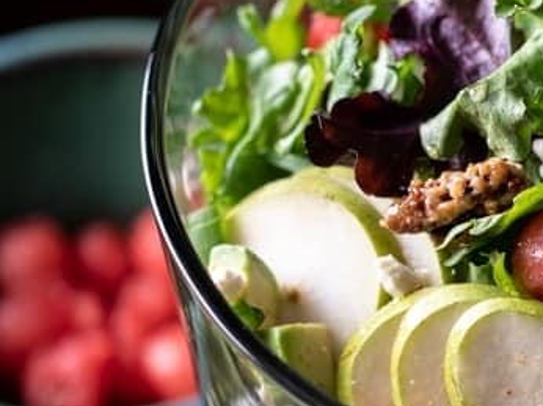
If you stretched a string from the pear slice seen at (316, 248) straight to the candied pecan seen at (455, 195), how long would it be?
The segment joining the pear slice seen at (316, 248) and the candied pecan seen at (455, 195) has a length of 3.9 cm.
does the candied pecan seen at (455, 195) sit further than 90 cm away from the lens
Answer yes or no.
No
Would you say point (482, 54) sits under 100 cm away from the camera? Answer yes or no.
Yes
Is the separation between the pear slice seen at (316, 248) and the camera under 100 cm? Answer yes or no.
Yes
Determine the distance from point (267, 41) to point (482, 54).
Taking depth into account, point (267, 41) and point (482, 54) are 7.9 cm apart.
Find the real distance, not the image one, between point (258, 137) and point (368, 85).
The Euclidean distance from point (258, 137) to point (368, 85) measures 3.6 cm.
